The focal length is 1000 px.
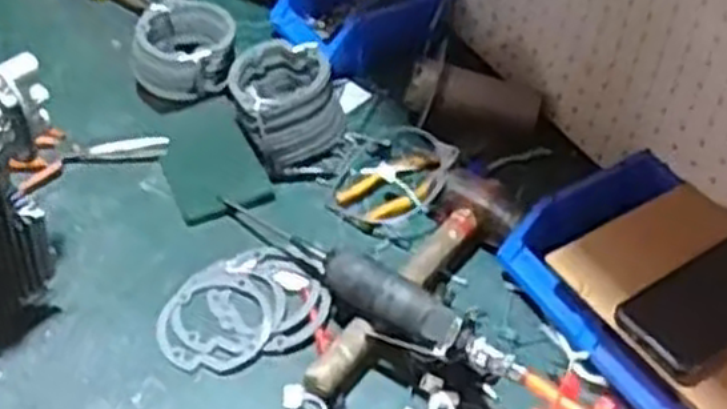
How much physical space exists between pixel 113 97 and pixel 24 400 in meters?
0.372

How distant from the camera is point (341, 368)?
83.2cm

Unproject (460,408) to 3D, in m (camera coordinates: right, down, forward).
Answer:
(0.081, 0.171, 0.831)

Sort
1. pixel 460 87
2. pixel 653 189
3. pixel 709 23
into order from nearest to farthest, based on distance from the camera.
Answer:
pixel 709 23 < pixel 653 189 < pixel 460 87

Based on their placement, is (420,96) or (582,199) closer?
(582,199)

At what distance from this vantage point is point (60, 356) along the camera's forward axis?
0.863 meters

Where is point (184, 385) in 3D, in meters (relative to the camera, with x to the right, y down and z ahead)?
(-0.150, 0.152, 0.847)

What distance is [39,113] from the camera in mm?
812

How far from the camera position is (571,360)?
2.835ft

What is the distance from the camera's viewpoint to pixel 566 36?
1.005m

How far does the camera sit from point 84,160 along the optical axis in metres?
1.023

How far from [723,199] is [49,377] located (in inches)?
23.93

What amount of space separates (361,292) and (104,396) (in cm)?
22.8

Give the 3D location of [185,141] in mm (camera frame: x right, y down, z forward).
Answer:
(-182, -64, 1039)

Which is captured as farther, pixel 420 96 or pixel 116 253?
pixel 420 96

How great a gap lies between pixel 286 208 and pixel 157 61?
0.230 metres

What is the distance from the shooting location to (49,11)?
1.197m

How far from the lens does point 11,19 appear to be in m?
1.186

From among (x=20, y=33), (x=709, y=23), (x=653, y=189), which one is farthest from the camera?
(x=20, y=33)

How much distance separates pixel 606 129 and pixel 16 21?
0.685 metres

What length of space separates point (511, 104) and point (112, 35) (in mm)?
472

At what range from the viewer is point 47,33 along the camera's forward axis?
117.7 cm

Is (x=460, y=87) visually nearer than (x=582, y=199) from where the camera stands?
No
